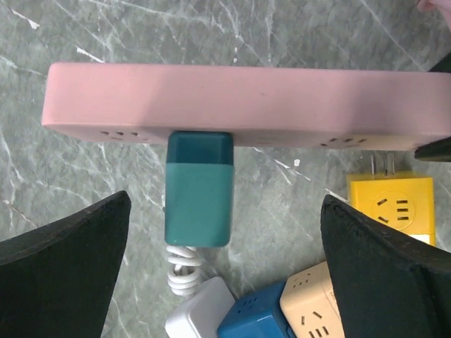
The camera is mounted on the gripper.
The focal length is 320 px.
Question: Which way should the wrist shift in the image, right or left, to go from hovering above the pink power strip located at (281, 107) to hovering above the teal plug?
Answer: left

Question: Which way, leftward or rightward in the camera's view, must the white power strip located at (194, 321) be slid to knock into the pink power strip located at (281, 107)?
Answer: rightward

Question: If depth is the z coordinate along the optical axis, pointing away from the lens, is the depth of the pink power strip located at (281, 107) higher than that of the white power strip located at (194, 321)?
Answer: no

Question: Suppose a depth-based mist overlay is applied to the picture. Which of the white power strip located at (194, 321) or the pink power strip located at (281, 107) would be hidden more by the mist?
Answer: the white power strip

